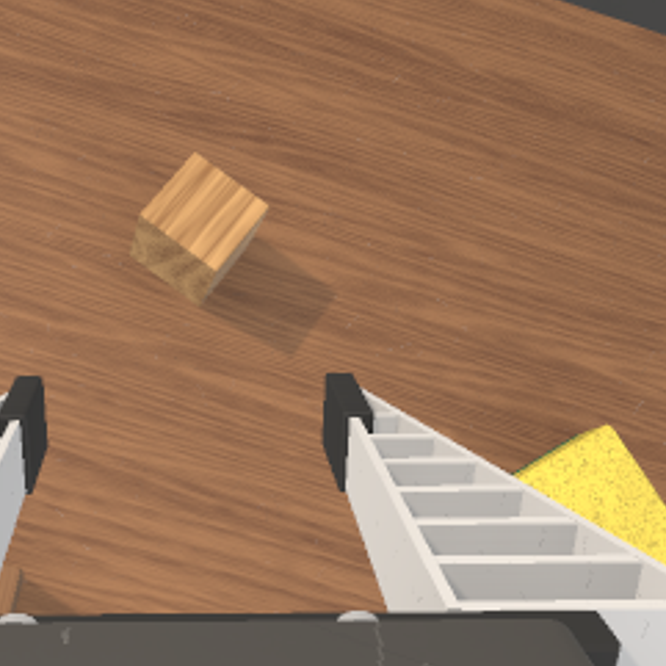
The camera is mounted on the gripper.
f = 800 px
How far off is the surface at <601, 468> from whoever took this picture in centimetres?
approx. 39.3 cm

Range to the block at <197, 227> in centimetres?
approx. 34.7 cm

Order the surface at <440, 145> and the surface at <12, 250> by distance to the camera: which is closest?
the surface at <12, 250>

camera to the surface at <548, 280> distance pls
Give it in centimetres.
approx. 45.4 cm

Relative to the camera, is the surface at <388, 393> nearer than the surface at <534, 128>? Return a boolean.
true

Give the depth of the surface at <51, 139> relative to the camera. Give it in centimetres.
approx. 38.3 cm

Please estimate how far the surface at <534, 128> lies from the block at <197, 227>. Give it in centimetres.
approx. 23.2 cm

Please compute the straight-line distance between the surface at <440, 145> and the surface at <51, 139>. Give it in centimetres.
approx. 21.2 cm

